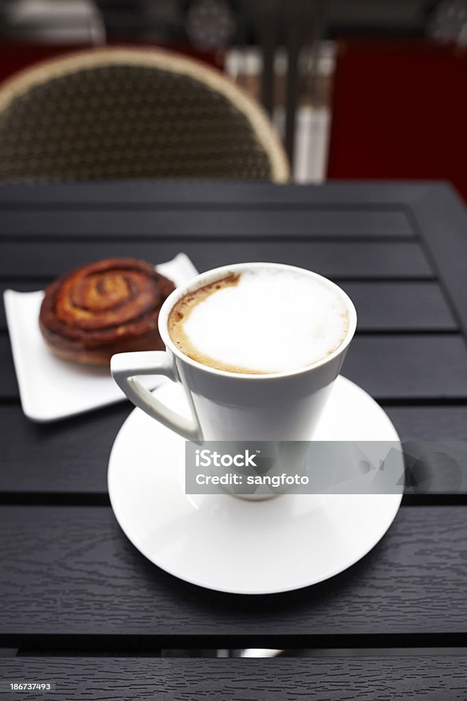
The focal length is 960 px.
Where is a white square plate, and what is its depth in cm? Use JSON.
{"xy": [57, 374], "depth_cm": 57.8}
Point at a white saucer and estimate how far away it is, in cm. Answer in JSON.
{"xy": [238, 522], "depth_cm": 47.2}
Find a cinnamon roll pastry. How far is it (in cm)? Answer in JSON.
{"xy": [104, 310], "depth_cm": 60.8}
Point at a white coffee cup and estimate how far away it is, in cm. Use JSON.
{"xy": [234, 391], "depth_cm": 43.9}
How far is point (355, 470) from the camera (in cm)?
49.9
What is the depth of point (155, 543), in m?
0.46
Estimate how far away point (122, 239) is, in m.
0.73
